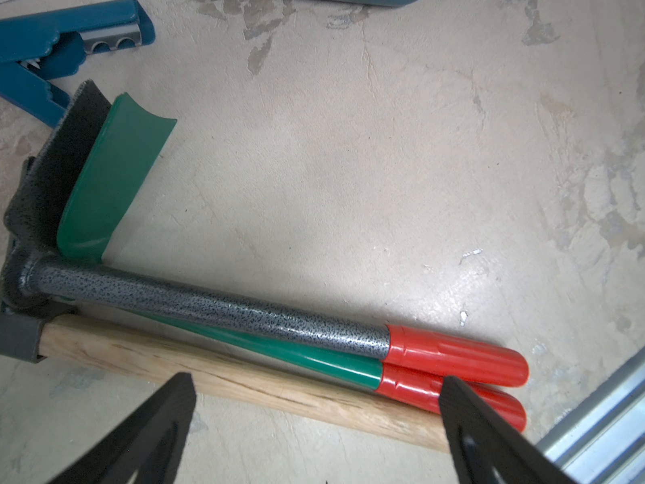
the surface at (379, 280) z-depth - 221 mm.
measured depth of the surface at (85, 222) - 178 mm.
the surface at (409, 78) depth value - 229 mm.
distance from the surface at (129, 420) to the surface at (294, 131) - 201 mm.
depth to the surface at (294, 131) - 222 mm.
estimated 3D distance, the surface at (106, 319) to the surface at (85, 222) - 75 mm.
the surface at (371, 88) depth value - 227 mm.
